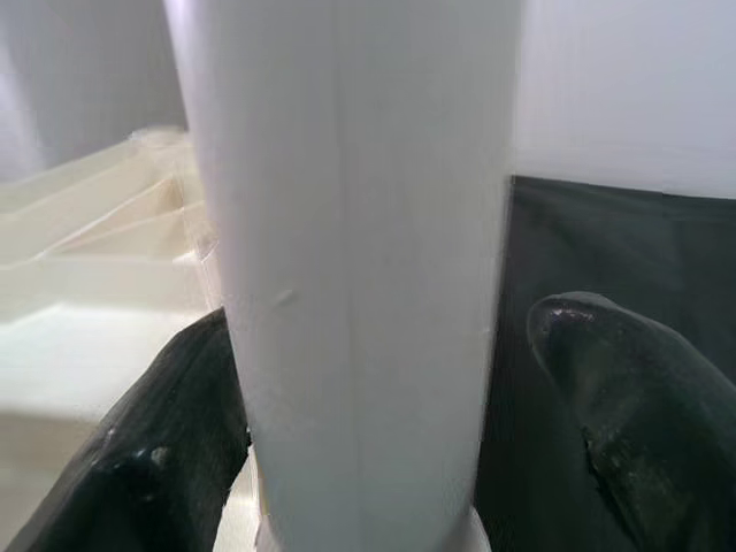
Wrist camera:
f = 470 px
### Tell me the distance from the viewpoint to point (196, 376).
66mm

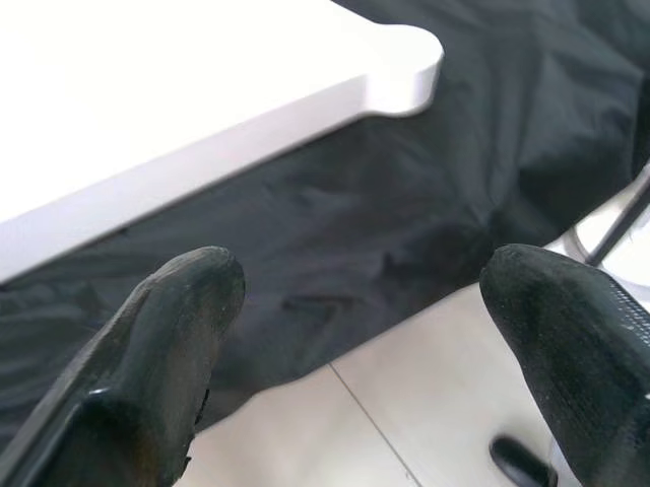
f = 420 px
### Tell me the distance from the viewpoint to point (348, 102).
271mm

